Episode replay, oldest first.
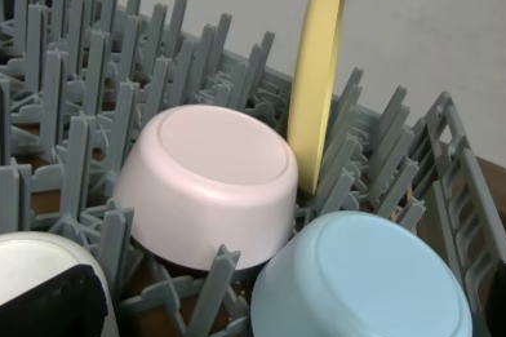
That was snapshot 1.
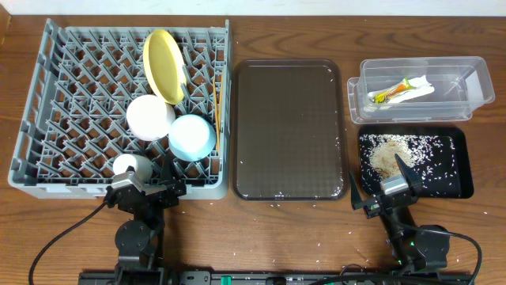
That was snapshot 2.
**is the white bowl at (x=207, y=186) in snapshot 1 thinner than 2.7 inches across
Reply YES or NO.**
NO

